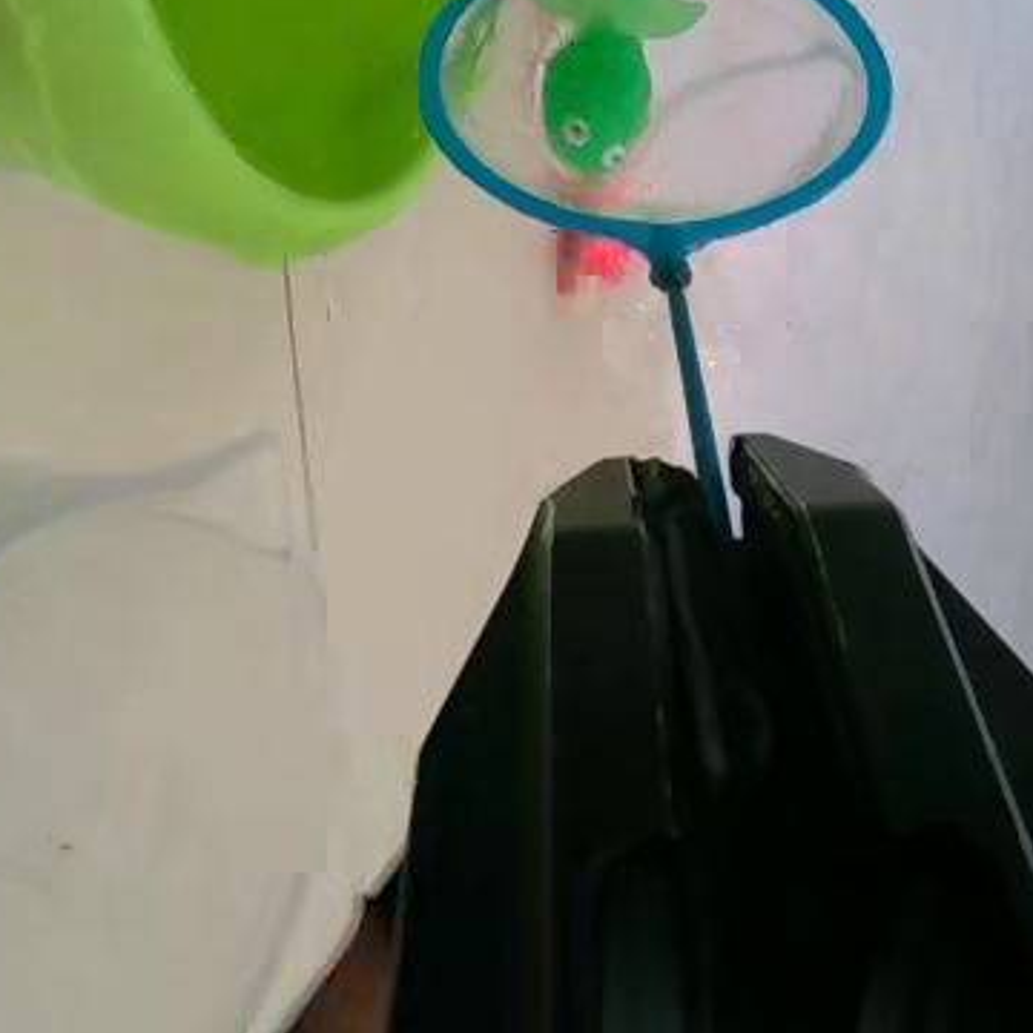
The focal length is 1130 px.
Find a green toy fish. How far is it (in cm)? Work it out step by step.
Position in the image: (598, 93)
Endpoints: (551, 54), (696, 20)
Apparent span = √((696 - 551)² + (54 - 20)²) = 149 px
True span ≈ 2.4 cm
Distance = focal length · true span / apparent span = 1130 · 2.4 / 149 = 18.2 cm
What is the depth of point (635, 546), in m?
0.07
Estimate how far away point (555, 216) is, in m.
0.17
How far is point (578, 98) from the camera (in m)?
0.17
